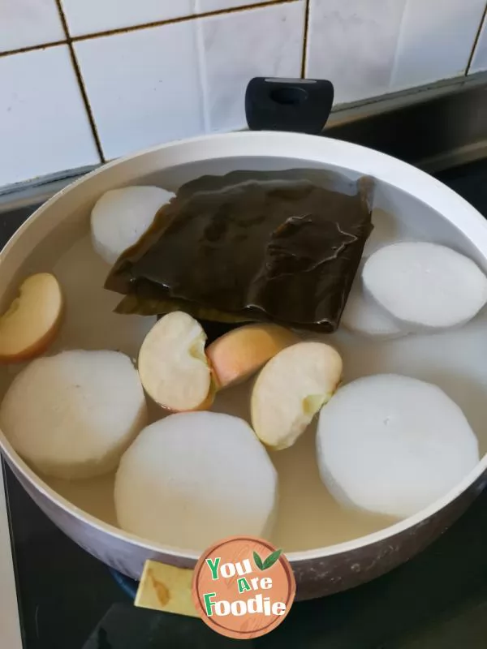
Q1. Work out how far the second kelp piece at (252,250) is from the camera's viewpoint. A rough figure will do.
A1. ~530 mm.

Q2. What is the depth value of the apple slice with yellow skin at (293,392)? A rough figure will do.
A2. ~474 mm.

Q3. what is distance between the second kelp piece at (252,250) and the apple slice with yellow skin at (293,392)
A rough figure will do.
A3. ~92 mm.

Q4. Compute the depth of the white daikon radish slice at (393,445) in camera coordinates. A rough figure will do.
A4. ~459 mm.

